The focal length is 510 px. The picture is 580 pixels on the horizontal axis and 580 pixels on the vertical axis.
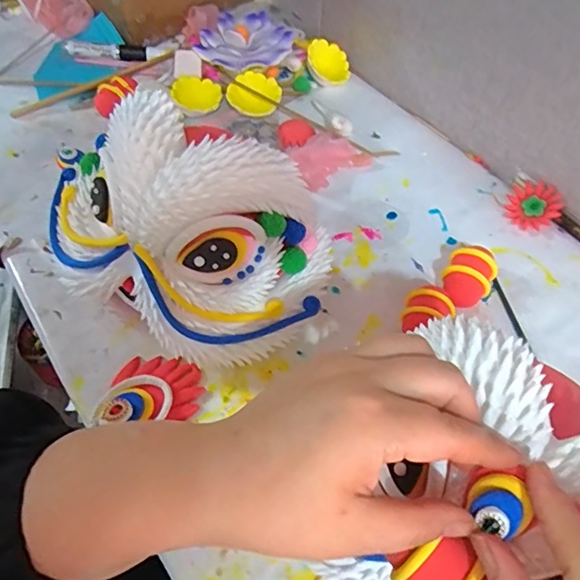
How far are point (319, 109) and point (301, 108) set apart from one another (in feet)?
0.070

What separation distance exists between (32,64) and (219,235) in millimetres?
428

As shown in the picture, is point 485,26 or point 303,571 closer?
point 303,571

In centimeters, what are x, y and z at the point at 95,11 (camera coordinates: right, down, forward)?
(-24.3, -34.8, 63.9)

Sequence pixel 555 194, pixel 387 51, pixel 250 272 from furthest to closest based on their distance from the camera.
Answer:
1. pixel 387 51
2. pixel 555 194
3. pixel 250 272

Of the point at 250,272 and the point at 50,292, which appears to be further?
the point at 50,292

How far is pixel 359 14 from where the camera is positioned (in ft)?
1.873

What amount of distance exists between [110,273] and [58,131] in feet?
0.845

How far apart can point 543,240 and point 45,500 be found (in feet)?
1.457

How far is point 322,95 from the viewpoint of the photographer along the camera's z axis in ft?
1.916

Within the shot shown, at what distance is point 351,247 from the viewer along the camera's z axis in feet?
1.534

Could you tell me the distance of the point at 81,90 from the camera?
0.561 m

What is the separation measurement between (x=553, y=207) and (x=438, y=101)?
0.161 metres

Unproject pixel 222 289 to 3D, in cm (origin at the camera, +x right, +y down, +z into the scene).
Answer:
(-4.8, 0.0, 36.0)

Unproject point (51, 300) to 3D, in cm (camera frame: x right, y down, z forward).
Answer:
(-19.5, 0.9, 41.8)

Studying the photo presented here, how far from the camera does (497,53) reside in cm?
45.5

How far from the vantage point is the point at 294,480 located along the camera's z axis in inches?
7.26

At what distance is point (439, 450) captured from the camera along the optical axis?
192 mm

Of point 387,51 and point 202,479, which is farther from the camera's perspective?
point 387,51

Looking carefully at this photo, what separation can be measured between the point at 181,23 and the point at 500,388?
0.592 metres

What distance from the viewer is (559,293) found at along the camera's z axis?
441mm

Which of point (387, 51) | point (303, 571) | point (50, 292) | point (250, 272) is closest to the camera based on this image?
point (303, 571)

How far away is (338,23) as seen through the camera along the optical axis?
60.4cm
